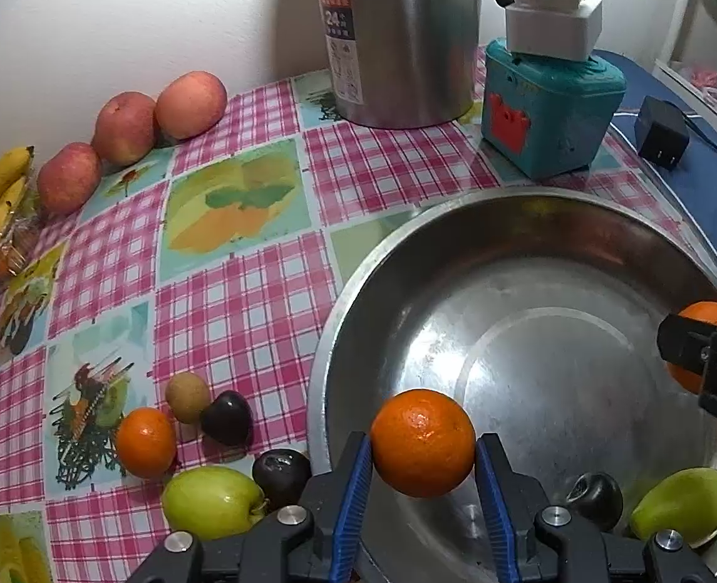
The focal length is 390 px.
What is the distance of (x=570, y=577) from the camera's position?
46mm

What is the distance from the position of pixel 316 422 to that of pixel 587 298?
0.162 m

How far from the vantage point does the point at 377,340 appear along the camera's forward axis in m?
0.181

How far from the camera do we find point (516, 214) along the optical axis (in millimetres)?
199

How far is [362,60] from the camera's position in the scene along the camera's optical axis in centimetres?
25.5

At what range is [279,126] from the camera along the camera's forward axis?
328 millimetres

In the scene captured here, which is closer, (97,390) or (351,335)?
(351,335)

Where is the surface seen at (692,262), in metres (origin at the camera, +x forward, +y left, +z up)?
(0.158, -0.187, 0.024)

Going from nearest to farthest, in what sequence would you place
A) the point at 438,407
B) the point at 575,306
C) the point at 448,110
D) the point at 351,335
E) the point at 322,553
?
1. the point at 322,553
2. the point at 438,407
3. the point at 351,335
4. the point at 575,306
5. the point at 448,110

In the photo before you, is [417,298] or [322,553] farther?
[417,298]

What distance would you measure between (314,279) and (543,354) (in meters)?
0.135

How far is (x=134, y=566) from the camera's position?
0.148 metres

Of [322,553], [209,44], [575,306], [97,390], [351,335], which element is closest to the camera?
[322,553]

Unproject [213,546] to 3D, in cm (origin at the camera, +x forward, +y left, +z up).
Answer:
(6.9, 3.6, -5.5)

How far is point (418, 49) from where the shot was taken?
0.798 ft

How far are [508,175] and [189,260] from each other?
0.762 feet

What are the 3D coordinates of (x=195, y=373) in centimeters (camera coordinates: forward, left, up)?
(20.4, 9.6, -4.4)

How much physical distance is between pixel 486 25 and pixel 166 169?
1.303 ft

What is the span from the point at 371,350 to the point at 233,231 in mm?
142

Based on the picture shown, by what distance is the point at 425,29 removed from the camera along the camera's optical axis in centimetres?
23.0

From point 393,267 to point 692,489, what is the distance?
0.176m

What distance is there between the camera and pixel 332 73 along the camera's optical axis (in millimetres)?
290

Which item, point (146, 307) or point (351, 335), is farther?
point (146, 307)
